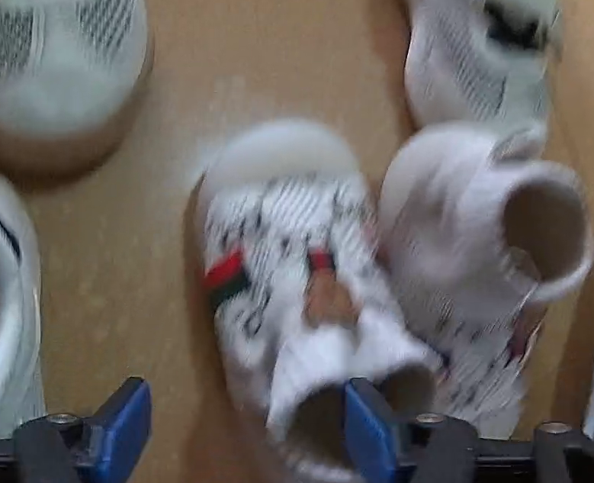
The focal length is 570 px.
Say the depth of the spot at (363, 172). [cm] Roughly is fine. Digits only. 24
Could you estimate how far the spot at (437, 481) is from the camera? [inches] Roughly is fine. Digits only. 3
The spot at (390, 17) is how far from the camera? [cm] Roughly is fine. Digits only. 26
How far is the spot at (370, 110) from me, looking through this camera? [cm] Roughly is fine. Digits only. 25
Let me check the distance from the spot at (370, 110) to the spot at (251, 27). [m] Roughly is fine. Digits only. 0.06
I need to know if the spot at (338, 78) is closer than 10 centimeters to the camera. No
